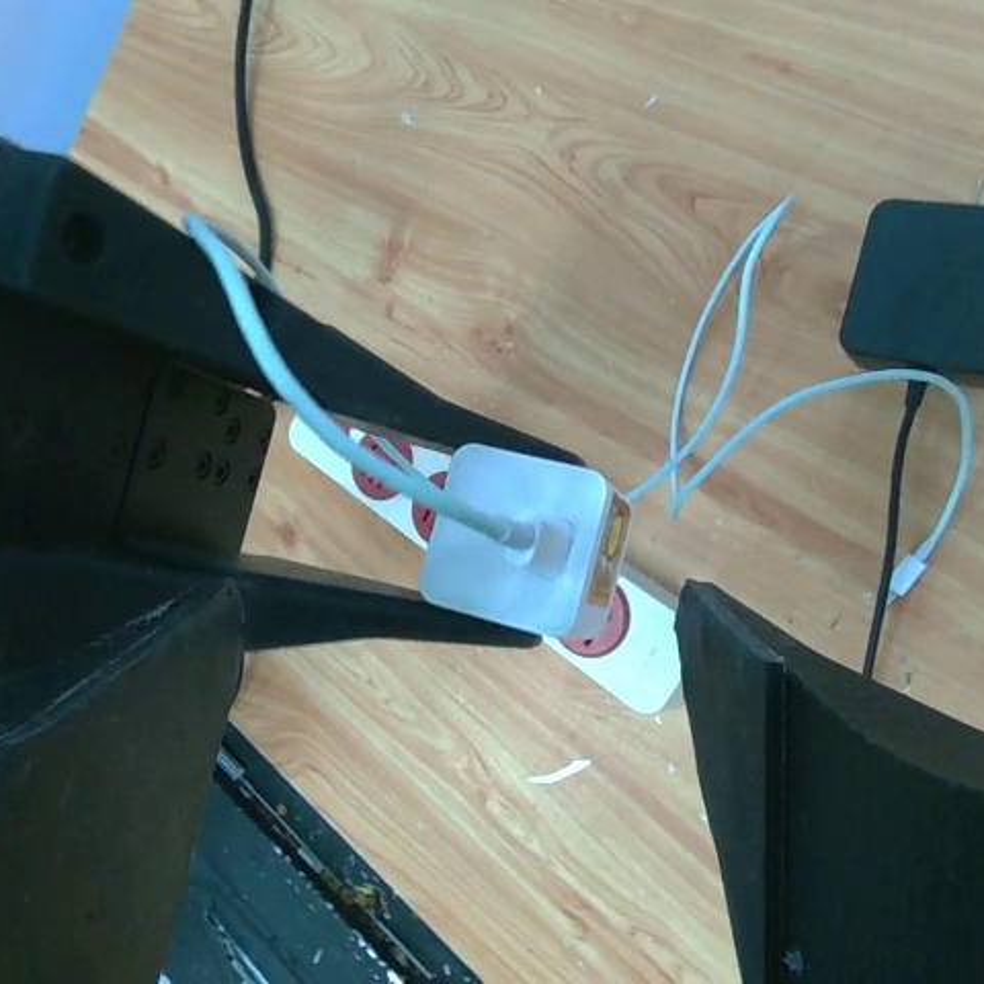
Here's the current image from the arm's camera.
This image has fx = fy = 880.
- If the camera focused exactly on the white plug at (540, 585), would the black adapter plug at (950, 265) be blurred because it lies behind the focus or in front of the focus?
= behind the focus
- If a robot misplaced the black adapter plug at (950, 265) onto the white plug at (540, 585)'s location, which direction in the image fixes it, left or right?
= right
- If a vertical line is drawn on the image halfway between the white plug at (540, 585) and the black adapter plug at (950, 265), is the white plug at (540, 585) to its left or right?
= left
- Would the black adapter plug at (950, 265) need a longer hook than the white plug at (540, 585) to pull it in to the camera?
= yes
